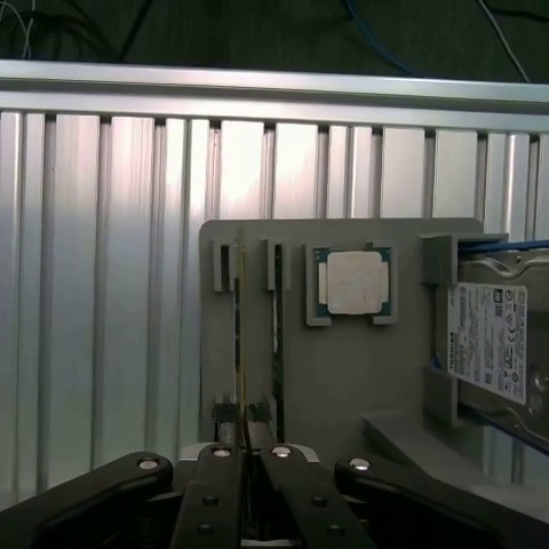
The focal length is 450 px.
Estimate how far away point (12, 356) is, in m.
0.327
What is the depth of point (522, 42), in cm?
119.7
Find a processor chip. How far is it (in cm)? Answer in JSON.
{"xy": [356, 281], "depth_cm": 31.0}
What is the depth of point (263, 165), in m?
0.331
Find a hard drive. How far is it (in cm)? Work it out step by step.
Position in the image: (520, 343)
Edge pixels: (506, 243), (506, 432)
Size in the image = 432 - 243 = 189 px
Real size ≈ 10.7 cm
Distance = focal length · real size / size in the image = 450 · 10.7 / 189 = 25.5 cm
